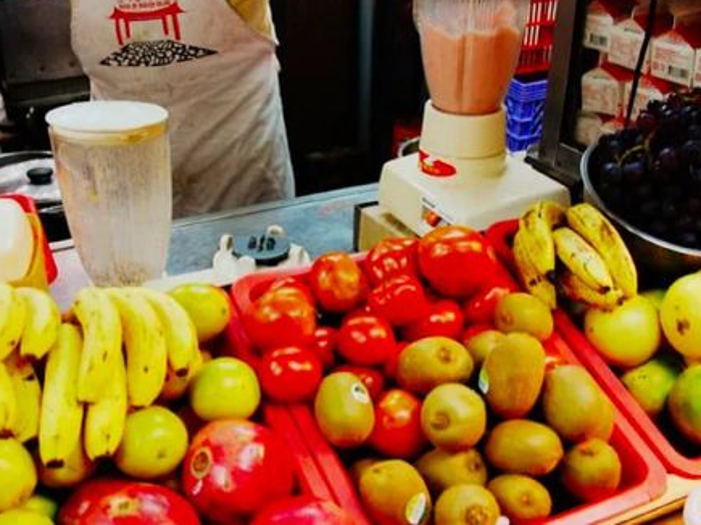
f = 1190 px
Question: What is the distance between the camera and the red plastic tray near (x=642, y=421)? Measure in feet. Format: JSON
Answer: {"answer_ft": 4.2}

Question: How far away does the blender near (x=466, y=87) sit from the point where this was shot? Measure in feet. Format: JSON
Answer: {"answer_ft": 5.3}

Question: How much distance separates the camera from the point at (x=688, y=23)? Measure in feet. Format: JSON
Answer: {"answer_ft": 5.1}

